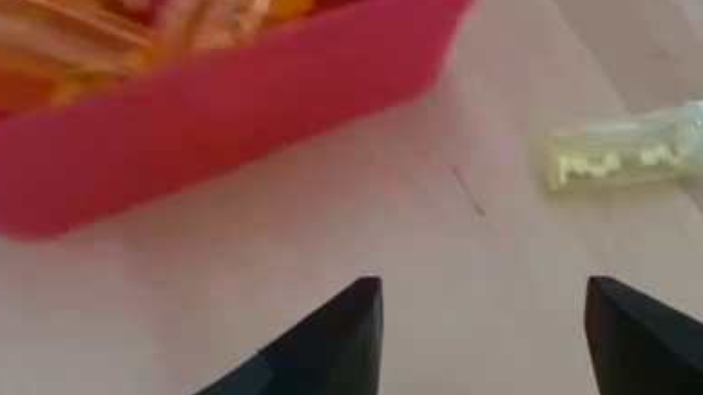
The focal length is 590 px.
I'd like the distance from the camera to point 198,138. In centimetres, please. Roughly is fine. That's 19 cm.
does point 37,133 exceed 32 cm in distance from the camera no
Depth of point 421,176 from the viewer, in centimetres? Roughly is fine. I'd estimate 21 cm.
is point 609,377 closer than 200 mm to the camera yes
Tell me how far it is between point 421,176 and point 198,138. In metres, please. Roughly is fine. Close to 0.08 m.
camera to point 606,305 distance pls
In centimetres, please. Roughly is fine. Looks like 9 cm.
